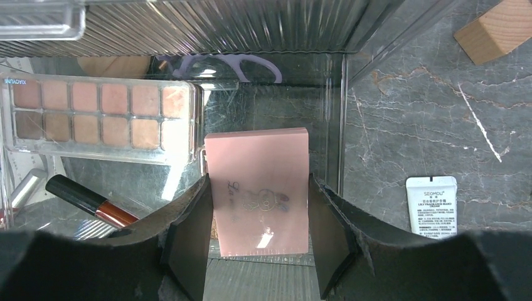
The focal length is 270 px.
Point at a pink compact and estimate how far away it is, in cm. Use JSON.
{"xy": [256, 163], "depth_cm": 14.2}
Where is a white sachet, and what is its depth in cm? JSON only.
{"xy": [431, 205], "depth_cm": 20.9}
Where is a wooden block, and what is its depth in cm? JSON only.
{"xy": [495, 27], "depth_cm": 17.6}
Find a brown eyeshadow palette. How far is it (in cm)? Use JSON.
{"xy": [95, 116], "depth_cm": 17.6}
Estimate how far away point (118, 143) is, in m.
0.177
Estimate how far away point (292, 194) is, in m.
0.145
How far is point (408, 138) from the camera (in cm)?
21.4
